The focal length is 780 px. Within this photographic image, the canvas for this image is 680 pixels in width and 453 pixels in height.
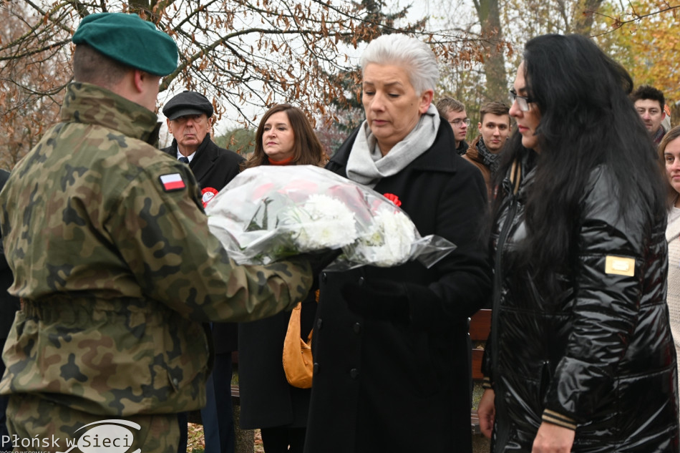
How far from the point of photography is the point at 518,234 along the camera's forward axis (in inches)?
108

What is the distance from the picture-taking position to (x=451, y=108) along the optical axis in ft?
25.1

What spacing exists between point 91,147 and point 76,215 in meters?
0.23

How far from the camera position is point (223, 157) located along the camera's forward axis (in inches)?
230

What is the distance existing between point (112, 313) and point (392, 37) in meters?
1.57

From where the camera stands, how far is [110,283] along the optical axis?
7.94 ft

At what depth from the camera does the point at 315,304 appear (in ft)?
15.9

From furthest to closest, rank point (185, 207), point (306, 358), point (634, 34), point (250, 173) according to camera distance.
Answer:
point (634, 34) > point (306, 358) > point (250, 173) > point (185, 207)

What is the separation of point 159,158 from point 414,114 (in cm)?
119

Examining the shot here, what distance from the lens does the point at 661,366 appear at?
8.58 feet

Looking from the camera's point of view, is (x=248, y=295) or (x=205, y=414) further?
(x=205, y=414)

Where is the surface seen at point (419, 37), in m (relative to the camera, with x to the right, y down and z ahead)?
(1.24, -2.94, 12.12)

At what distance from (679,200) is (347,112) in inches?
616

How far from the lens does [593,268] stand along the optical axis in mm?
2452

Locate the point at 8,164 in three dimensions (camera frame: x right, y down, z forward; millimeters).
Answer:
(-11327, -2131, 26654)

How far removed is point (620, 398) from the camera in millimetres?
2530

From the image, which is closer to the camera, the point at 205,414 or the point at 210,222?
the point at 210,222

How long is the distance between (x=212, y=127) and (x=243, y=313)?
6.71 metres

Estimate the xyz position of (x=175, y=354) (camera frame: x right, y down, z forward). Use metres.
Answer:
(-0.54, 0.42, 2.57)

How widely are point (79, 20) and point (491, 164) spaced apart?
16.6 ft

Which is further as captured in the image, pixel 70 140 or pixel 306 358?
pixel 306 358

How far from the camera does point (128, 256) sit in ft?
7.90

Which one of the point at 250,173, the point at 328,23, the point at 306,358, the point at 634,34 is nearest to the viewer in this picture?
the point at 250,173
